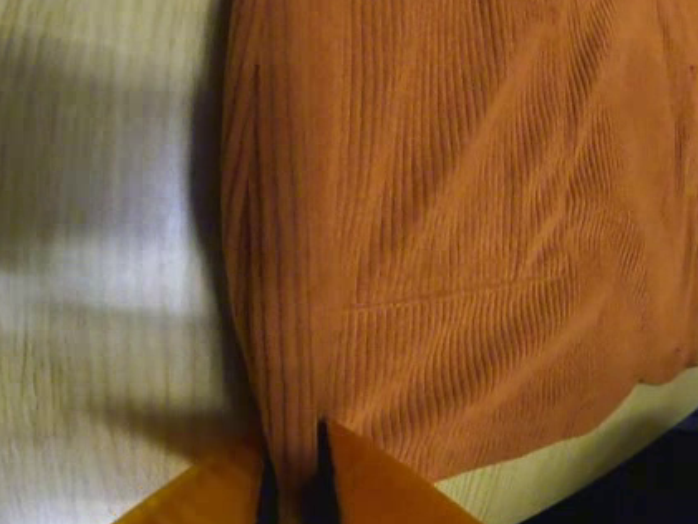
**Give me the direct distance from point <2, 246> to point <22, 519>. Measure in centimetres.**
8.2 cm

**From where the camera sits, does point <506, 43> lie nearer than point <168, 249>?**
No

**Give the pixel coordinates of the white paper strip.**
I'd need a view that shows the white paper strip, and this one doesn't.

